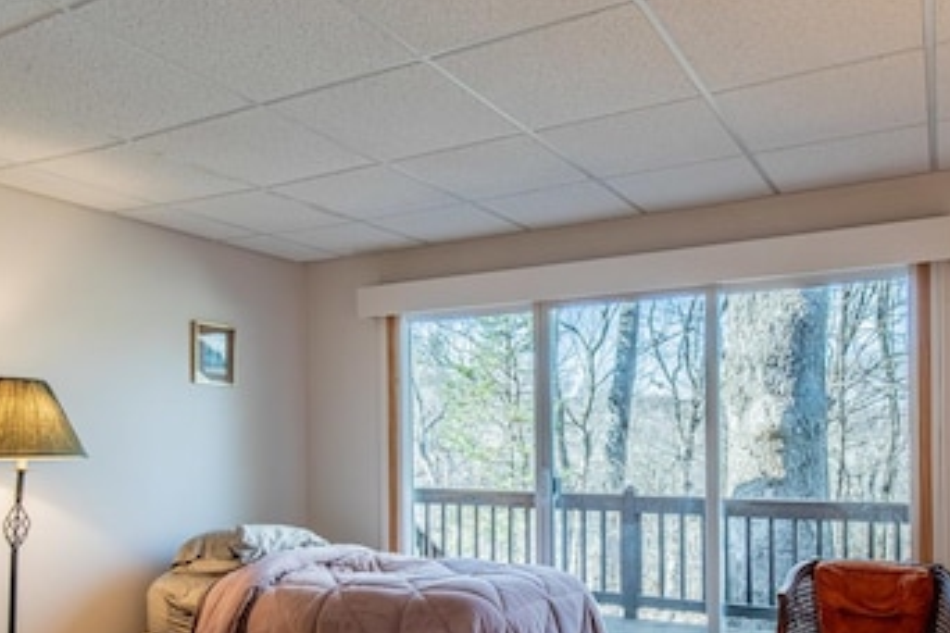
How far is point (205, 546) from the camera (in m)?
3.97
